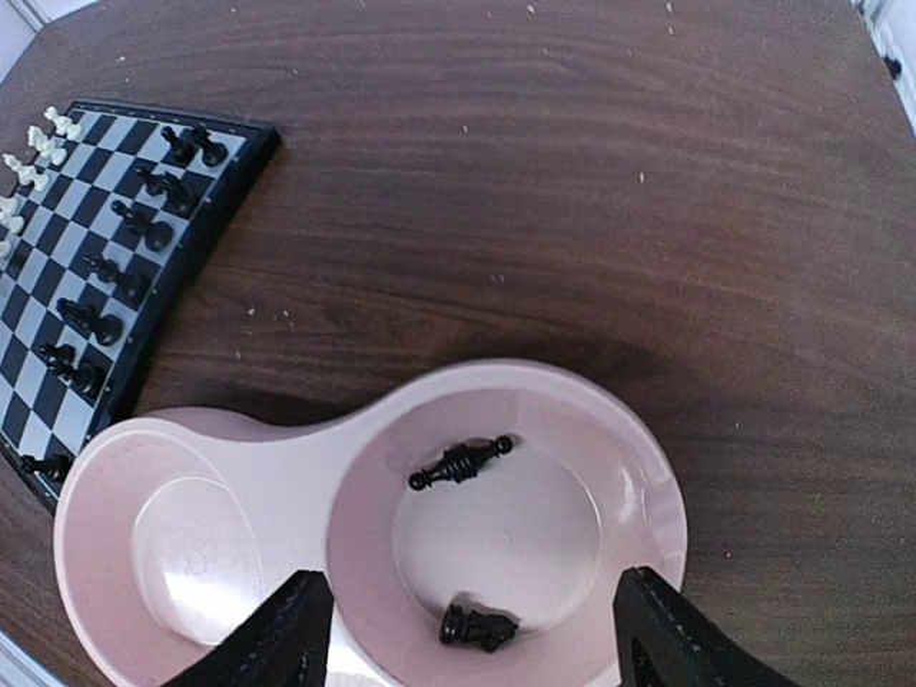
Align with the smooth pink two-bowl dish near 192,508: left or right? left
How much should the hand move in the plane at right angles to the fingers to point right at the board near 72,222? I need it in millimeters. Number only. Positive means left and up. [292, 59]
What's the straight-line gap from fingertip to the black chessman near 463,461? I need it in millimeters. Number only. 111
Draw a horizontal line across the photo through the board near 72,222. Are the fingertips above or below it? Below.
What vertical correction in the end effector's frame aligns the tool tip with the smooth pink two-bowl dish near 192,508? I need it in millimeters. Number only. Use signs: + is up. -75
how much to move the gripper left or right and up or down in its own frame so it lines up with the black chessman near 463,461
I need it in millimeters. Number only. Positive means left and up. [3, -42]
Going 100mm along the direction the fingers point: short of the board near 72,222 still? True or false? True.
